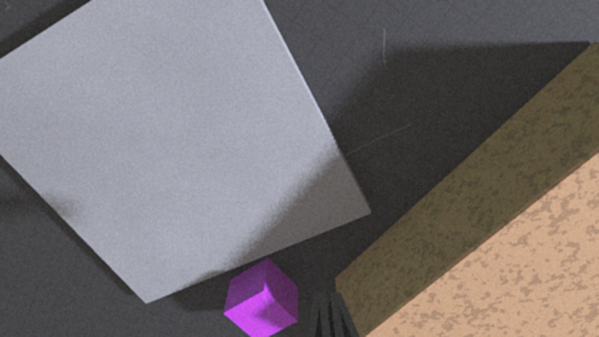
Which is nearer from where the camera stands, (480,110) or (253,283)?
(480,110)

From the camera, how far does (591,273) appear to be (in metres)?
0.123

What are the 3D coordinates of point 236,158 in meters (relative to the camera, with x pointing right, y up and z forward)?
(-0.022, 0.003, 0.141)

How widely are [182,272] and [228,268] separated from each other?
0.064ft

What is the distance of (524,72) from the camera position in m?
0.131

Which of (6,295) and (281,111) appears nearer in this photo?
(281,111)

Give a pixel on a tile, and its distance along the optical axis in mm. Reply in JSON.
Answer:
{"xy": [174, 138], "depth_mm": 138}

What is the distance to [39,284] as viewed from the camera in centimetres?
17.9

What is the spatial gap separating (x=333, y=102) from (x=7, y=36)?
0.106 meters

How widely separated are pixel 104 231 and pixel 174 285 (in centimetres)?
3.6

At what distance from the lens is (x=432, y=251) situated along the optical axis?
133mm

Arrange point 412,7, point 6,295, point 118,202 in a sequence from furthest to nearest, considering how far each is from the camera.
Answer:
point 6,295 → point 118,202 → point 412,7

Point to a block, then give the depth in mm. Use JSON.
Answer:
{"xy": [262, 300], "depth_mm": 157}

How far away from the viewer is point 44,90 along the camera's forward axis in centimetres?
13.0

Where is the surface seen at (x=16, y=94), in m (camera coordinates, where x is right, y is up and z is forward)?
(-0.092, 0.024, 0.131)

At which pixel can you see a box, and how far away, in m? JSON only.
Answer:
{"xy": [498, 232], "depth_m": 0.116}

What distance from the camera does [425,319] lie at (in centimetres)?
13.4

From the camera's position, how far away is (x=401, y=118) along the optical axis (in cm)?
14.0

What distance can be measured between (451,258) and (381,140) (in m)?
0.046

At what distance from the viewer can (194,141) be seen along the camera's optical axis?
13.8cm
